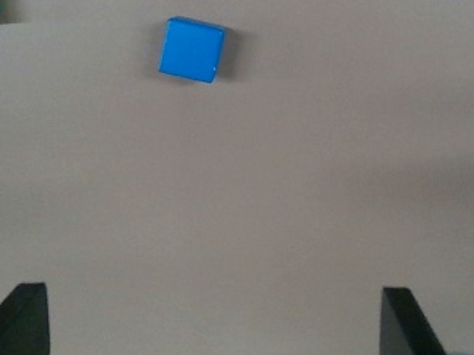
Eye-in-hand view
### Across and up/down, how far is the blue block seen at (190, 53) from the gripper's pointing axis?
You'd move 4.6 cm left and 5.7 cm up.

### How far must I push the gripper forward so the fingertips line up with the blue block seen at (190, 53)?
35.1 cm more.

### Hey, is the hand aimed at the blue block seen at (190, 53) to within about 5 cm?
no

